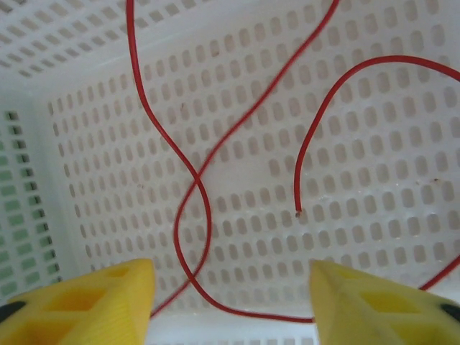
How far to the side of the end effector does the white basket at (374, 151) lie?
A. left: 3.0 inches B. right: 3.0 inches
B
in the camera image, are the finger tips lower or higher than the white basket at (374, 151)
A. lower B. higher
A
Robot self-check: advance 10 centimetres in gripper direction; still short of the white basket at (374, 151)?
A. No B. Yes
A
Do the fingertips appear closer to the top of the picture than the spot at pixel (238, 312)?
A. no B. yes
B
